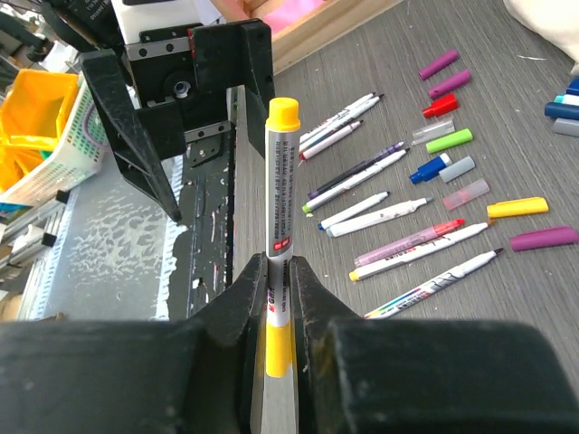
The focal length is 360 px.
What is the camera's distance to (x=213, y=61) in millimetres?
282

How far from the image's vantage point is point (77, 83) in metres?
0.783

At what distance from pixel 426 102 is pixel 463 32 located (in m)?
0.097

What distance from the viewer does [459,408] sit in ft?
0.097

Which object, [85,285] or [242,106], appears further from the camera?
[85,285]

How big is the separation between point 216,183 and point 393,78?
11.23 inches

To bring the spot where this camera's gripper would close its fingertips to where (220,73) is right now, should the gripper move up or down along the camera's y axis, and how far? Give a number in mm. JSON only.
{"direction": "up", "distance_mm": 139}

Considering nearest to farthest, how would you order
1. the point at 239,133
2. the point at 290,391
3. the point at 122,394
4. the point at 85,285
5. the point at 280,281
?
the point at 122,394 < the point at 280,281 < the point at 290,391 < the point at 239,133 < the point at 85,285

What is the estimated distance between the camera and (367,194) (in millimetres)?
383

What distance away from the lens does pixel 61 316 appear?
24.73 inches

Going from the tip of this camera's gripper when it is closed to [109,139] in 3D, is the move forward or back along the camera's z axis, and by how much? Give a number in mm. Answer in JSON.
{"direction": "forward", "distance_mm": 119}

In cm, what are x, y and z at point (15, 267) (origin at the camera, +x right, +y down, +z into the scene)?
(-64.5, 11.1, 84.3)

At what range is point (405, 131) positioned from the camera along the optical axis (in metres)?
0.389

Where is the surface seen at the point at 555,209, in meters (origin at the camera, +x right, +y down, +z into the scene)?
(0.216, -0.009, 0.280)

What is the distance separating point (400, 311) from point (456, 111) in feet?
0.698

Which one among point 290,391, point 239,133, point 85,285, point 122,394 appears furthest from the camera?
point 85,285

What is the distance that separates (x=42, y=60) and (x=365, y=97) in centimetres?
138.4

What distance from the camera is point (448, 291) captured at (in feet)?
0.985

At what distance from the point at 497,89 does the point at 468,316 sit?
8.93 inches

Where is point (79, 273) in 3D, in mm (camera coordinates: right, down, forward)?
(-388, 99, 665)

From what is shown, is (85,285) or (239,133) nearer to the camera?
(239,133)

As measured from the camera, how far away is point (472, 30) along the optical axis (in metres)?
0.393

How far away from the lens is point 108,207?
70.6 cm

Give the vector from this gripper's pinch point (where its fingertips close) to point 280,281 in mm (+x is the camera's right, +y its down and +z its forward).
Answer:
(1, 7, -4)

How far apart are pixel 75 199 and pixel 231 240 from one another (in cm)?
53.4

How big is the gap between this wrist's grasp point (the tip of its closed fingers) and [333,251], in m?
0.237

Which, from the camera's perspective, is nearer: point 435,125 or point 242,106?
point 435,125
